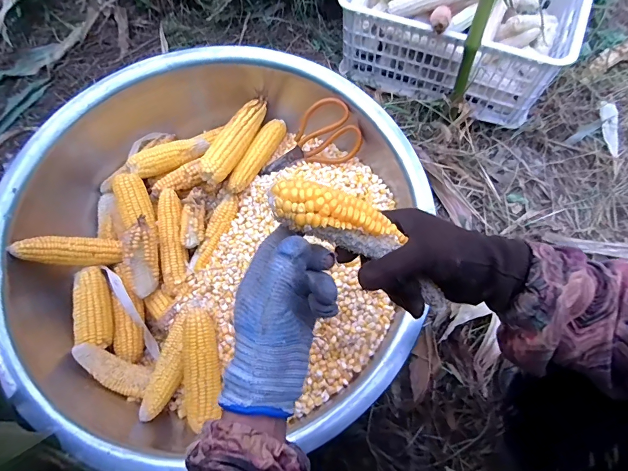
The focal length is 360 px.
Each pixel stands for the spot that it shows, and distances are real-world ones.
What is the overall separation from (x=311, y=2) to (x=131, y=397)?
91.3 cm

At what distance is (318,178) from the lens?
63.9 cm

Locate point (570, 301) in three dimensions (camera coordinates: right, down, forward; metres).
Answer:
(0.174, 0.044, 0.254)

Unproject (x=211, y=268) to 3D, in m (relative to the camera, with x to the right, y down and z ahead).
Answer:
(-0.172, 0.054, 0.607)

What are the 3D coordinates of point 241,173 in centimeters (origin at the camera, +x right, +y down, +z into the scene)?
(-13.0, -11.2, 64.4)

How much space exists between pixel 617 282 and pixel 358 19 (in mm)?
678

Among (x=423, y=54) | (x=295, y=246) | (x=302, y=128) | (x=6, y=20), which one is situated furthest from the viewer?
(x=6, y=20)

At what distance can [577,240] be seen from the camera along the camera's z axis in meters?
0.698

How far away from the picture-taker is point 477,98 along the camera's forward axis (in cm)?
77.9

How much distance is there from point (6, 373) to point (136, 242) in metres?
0.227

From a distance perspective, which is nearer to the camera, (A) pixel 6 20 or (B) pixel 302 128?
(B) pixel 302 128

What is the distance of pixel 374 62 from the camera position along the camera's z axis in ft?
2.648

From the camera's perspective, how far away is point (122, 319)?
592mm

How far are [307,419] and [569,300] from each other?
0.356 m

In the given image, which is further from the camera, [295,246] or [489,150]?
[489,150]

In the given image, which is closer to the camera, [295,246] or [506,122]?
[295,246]

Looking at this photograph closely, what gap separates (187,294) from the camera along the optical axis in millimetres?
587

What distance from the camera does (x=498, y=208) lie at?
750 mm

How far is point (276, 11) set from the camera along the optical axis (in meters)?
0.923

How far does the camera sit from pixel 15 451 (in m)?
0.351

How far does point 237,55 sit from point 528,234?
2.142 ft

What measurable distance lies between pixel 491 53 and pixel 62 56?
106.7 cm

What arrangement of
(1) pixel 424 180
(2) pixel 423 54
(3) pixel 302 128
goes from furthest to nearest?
1. (2) pixel 423 54
2. (3) pixel 302 128
3. (1) pixel 424 180
